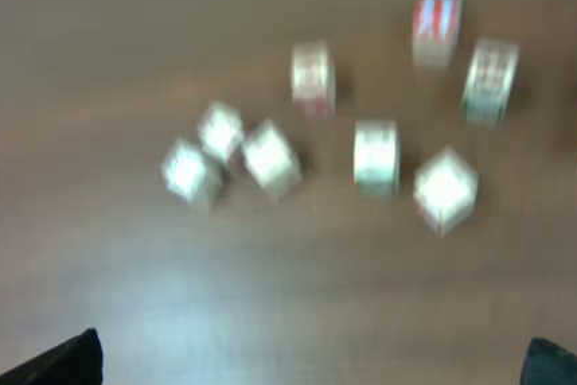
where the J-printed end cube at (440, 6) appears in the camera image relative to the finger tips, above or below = above
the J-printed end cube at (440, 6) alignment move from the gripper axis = 0.101 m right; 0.068 m up
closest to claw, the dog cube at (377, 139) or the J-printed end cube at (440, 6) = the dog cube
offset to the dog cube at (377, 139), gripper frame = 0.046 m right; 0.021 m down; 0.234 m forward
